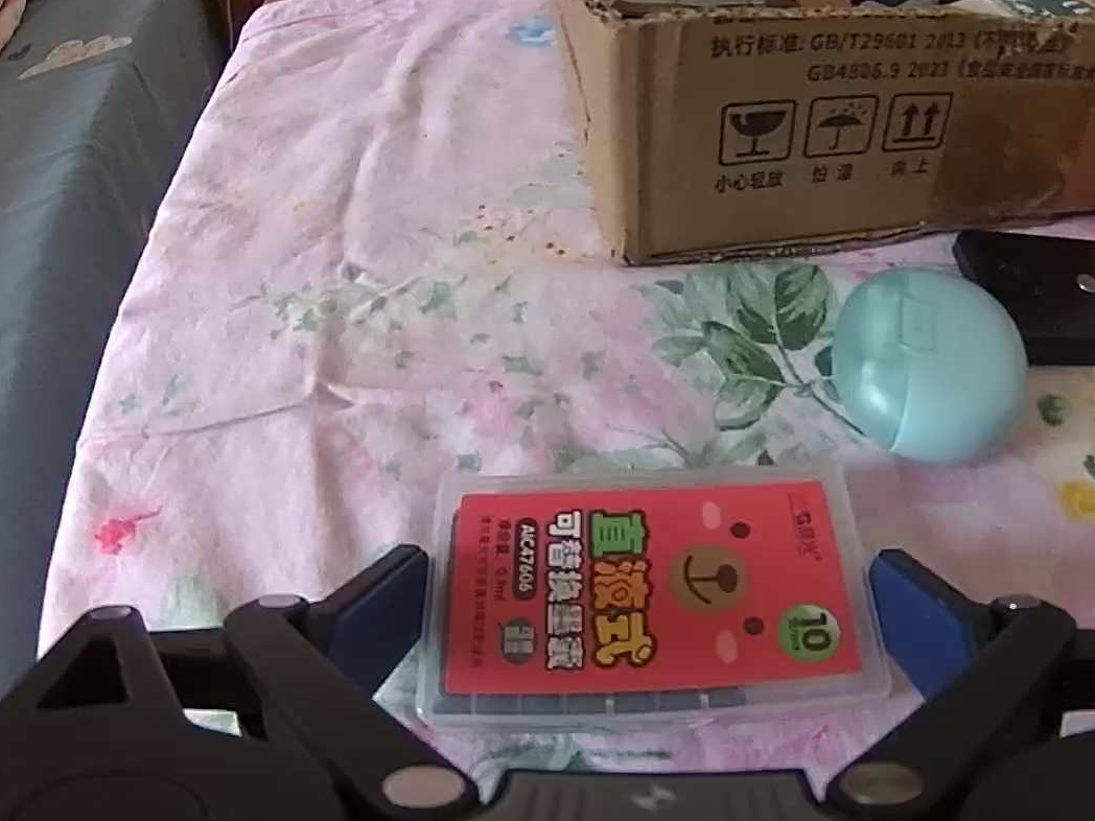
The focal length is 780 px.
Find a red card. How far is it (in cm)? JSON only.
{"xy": [722, 584], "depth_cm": 14.3}
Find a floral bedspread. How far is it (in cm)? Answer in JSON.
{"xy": [374, 297], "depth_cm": 21.2}
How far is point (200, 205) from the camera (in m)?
0.246
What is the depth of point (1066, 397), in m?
0.196
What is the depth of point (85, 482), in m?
0.169
